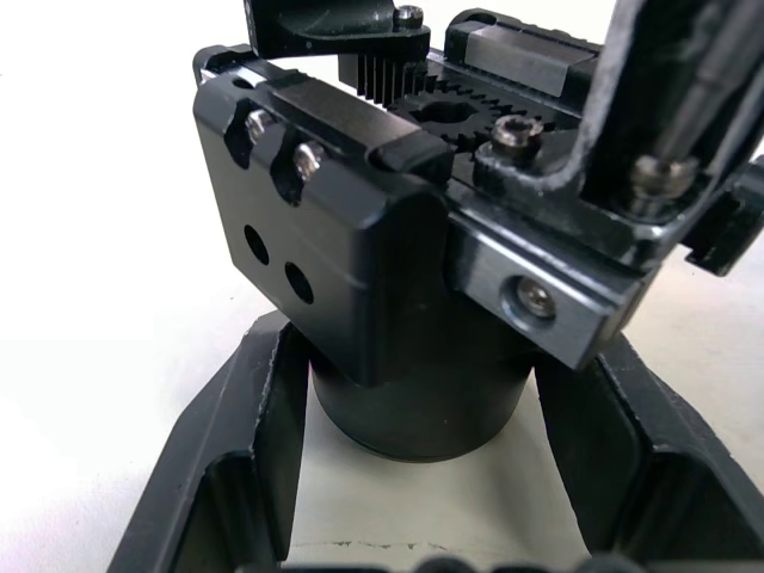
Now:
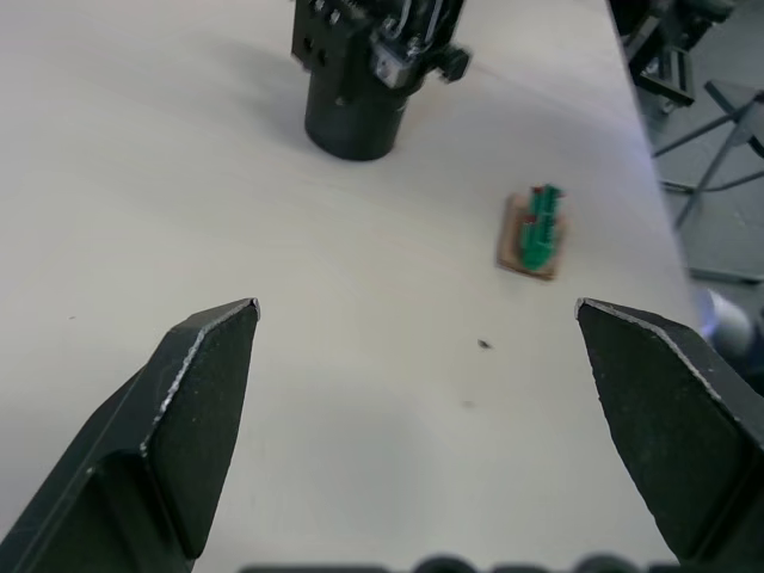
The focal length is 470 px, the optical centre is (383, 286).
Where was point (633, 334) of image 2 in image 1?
on the gripper
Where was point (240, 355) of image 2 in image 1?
on the gripper
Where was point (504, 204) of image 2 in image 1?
out of view
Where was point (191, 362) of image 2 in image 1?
on the gripper
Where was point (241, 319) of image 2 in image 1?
on the gripper
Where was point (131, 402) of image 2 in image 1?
on the gripper
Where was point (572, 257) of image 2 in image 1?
out of view
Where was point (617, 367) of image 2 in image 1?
on the gripper
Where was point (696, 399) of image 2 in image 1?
on the gripper
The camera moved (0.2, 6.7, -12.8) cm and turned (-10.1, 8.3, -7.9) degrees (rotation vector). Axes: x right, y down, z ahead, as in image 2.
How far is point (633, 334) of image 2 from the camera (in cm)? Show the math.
Match in image 1: it moves with the camera, so can't triangulate
Depth ≈ 8.0 cm
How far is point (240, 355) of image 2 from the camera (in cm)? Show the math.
Match in image 1: it moves with the camera, so can't triangulate
Depth ≈ 9.0 cm
